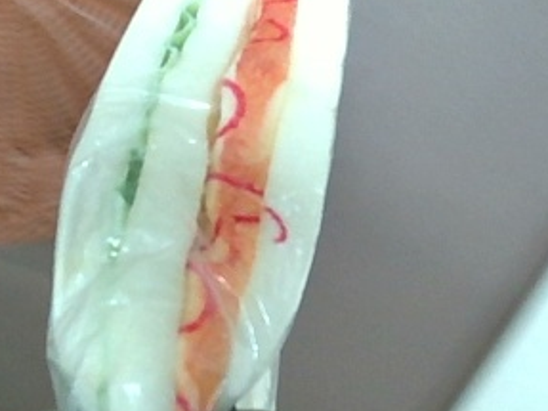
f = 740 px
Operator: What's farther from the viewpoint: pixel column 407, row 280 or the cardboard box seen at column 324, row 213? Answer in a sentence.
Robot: I can't spot any cardboard box.
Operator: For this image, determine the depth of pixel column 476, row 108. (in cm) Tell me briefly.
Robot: 41.5 centimetres, roughly.
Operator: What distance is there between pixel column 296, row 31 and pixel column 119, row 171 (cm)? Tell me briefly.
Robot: Around 5.2 centimetres.
